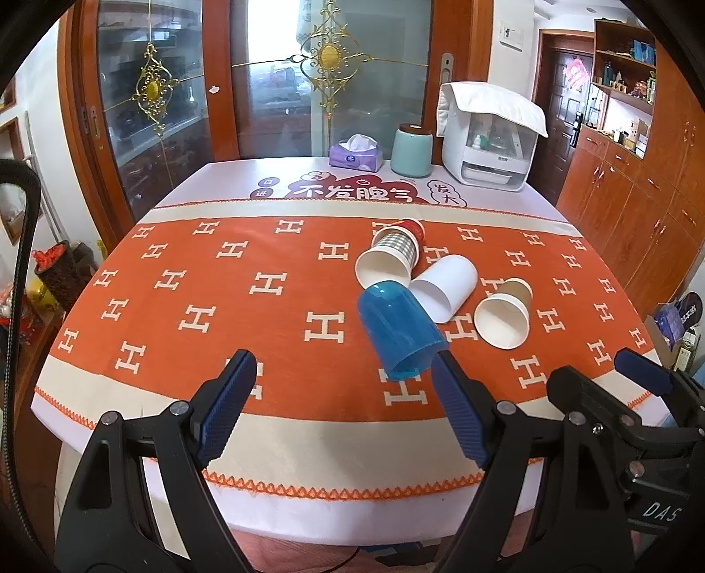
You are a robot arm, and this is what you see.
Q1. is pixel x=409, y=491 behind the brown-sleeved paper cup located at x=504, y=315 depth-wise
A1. No.

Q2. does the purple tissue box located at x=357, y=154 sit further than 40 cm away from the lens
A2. Yes.

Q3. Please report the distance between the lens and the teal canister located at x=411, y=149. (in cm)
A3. 62.7 cm.

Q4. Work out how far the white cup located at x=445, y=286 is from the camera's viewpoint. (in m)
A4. Around 0.301 m.

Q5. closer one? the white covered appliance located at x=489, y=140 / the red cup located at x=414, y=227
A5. That's the red cup.

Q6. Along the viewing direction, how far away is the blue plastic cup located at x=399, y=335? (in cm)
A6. About 24.8 cm from the camera.

